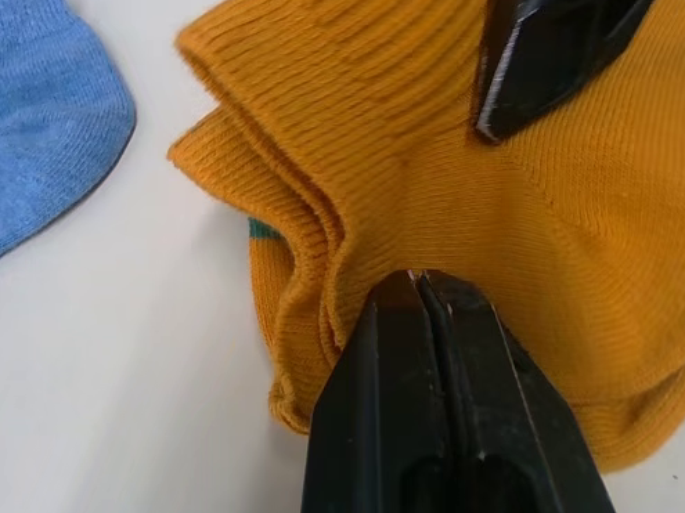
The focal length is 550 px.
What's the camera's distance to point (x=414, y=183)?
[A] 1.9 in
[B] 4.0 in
[B] 4.0 in
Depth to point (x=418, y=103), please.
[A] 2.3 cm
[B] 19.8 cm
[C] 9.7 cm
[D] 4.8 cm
[C] 9.7 cm
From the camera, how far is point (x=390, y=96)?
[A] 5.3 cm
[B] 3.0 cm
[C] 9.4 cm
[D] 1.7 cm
[C] 9.4 cm
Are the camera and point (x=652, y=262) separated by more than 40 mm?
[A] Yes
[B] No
[A] Yes
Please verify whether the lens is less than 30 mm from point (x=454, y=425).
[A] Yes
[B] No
[B] No
